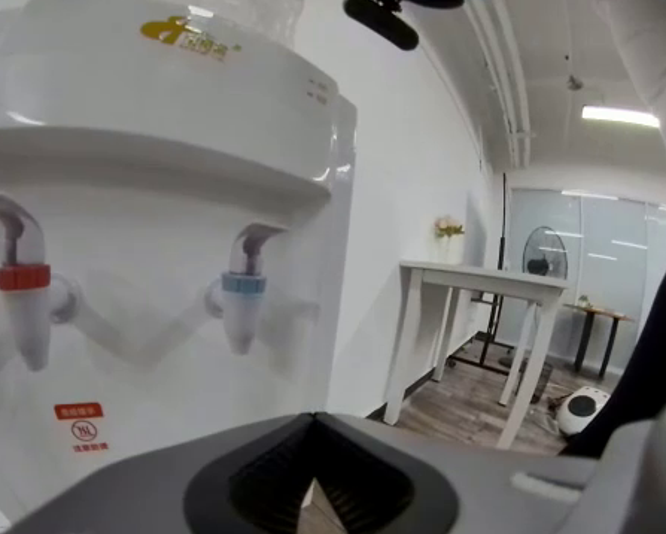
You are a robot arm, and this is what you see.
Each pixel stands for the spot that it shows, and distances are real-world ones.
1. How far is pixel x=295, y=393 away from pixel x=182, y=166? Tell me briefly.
I'd say 18.8 centimetres.
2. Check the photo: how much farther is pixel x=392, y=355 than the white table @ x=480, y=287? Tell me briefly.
Roughly 21.1 centimetres.
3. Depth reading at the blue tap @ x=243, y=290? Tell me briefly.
10.8 centimetres, roughly.
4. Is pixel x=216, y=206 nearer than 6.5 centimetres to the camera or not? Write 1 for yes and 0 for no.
0
